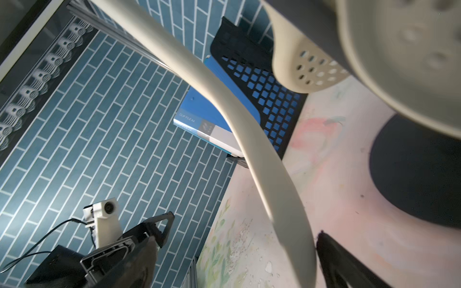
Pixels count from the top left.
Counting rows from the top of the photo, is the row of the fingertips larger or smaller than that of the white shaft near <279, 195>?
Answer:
larger
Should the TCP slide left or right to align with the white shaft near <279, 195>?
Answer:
right
